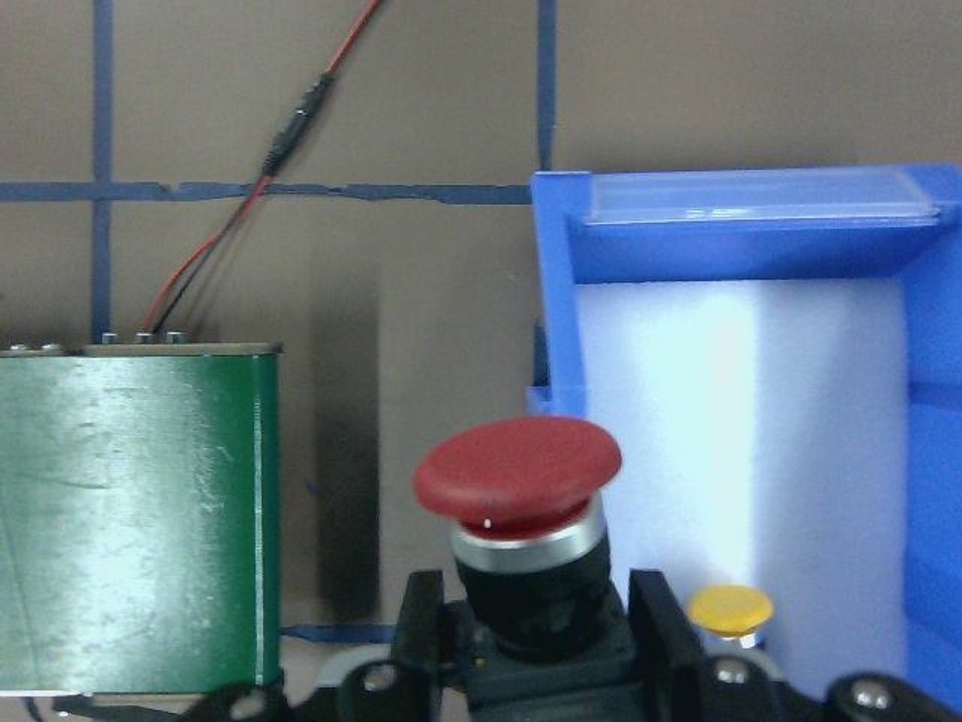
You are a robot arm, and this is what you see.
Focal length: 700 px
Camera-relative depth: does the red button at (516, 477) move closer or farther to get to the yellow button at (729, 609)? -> Farther
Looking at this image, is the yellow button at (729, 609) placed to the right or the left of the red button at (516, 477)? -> Right
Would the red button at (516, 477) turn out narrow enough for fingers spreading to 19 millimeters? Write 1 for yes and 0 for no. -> 0
